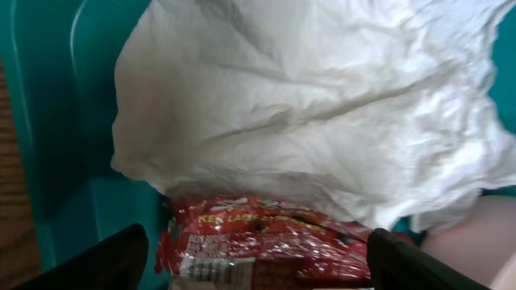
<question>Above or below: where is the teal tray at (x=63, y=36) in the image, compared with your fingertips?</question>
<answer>Above</answer>
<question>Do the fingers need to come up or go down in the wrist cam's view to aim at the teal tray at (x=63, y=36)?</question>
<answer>Up</answer>
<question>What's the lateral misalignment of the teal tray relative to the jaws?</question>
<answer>2.9 inches left</answer>
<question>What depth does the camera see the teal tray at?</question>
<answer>3.9 inches</answer>
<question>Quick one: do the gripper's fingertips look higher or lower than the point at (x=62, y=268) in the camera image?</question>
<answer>Higher</answer>
